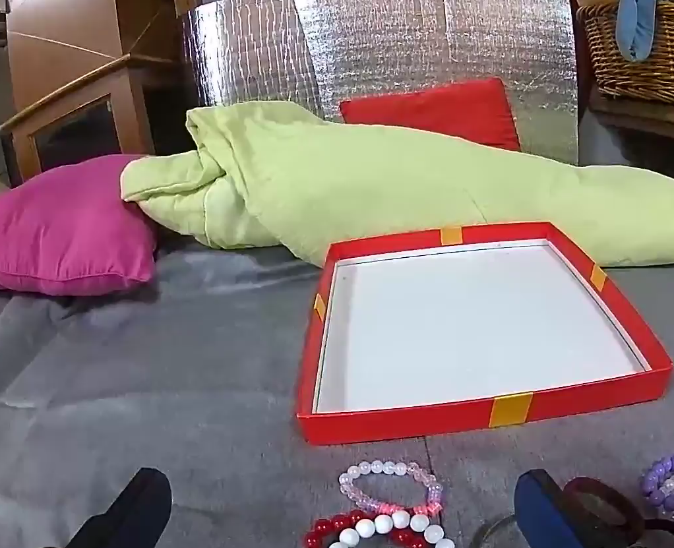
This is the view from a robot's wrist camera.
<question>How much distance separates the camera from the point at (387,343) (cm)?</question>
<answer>Approx. 33.0 cm</answer>
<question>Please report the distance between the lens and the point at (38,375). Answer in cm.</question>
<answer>Approx. 38.4 cm</answer>
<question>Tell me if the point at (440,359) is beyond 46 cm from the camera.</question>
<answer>Nope</answer>
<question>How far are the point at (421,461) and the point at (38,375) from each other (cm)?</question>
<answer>Approx. 44.8 cm</answer>
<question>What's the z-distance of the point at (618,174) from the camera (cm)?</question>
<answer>Approx. 47.7 cm</answer>
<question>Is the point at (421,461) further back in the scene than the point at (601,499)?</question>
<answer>Yep</answer>
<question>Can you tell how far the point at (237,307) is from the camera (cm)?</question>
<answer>Approx. 45.8 cm</answer>
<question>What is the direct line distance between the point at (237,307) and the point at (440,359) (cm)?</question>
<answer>Approx. 25.2 cm</answer>
